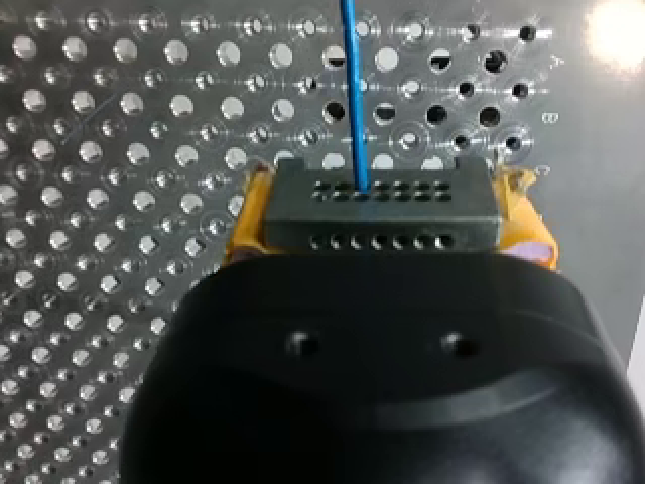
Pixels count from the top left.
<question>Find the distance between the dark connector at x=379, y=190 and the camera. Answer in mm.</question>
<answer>118mm</answer>
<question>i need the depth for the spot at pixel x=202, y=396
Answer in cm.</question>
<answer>6.7cm</answer>
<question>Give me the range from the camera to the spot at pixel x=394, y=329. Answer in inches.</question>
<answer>2.8in</answer>
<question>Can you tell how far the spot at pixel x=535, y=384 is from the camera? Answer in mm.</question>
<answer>64mm</answer>
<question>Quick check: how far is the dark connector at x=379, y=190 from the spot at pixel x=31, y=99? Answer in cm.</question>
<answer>19.1cm</answer>
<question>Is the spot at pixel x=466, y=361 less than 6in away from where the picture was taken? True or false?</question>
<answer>True</answer>
